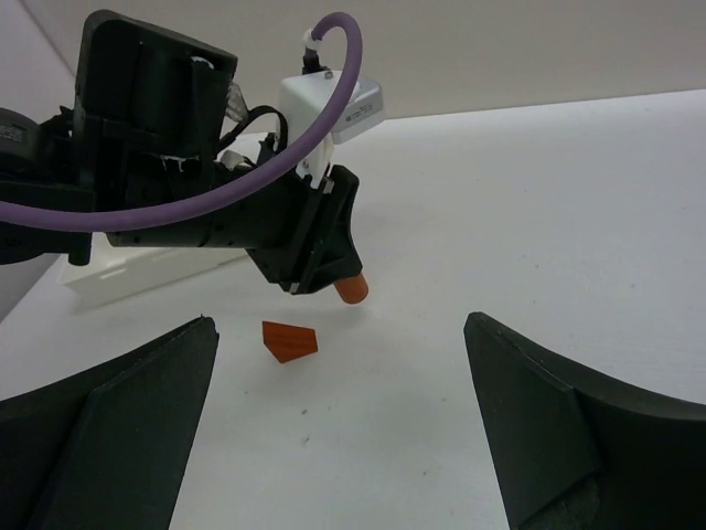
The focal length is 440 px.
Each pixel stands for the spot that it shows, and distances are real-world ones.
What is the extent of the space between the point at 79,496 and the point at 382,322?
37.6cm

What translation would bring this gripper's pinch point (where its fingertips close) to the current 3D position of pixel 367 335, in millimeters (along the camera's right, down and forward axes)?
(18, 48, 290)

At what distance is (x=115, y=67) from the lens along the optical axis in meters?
0.196

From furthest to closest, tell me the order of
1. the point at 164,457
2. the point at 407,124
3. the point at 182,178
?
1. the point at 407,124
2. the point at 182,178
3. the point at 164,457

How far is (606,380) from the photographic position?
0.284 ft

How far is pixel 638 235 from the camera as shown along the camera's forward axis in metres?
0.426

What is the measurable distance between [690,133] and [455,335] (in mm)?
374

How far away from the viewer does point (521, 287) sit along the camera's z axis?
1.393 feet

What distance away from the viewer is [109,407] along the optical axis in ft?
0.280

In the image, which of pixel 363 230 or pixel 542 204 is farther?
pixel 363 230

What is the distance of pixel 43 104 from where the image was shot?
77.3 cm

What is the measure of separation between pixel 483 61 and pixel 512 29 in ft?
0.172

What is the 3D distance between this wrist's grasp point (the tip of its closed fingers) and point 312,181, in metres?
0.154

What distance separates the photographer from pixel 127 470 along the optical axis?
92 mm

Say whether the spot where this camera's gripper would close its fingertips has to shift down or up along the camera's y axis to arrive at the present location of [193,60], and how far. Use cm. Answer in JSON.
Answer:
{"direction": "up", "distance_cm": 11.9}

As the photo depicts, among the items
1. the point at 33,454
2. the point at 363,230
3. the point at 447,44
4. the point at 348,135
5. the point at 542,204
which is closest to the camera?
the point at 33,454

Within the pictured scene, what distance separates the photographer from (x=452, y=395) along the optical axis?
0.374m

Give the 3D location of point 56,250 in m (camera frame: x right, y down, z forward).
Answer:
(-0.146, -0.009, 0.211)

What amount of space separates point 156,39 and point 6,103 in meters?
0.733

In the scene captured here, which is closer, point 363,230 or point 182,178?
point 182,178

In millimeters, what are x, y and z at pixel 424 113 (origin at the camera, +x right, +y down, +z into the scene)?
(107, -239, 672)

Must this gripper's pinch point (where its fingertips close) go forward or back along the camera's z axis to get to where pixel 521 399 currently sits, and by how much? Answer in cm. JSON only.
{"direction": "back", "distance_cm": 4.9}

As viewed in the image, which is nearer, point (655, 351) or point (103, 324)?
point (655, 351)

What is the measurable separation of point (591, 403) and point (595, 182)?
0.490m

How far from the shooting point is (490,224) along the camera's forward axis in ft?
1.607

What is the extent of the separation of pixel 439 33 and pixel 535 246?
325mm

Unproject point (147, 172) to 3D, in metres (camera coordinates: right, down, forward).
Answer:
(-0.111, -0.051, 0.230)
